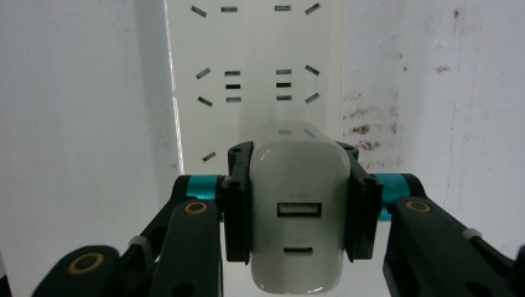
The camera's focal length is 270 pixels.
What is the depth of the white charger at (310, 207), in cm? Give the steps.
Physical size ≈ 2.9 cm
Edges: (251, 207), (346, 207)
Size in pixels = 346 − 251 = 95 px
Depth = focal length × physical size / size in pixels = 270 × 2.9 / 95 = 8.2 cm
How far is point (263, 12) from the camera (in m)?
0.125
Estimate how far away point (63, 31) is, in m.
0.150
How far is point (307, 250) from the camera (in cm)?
8.5
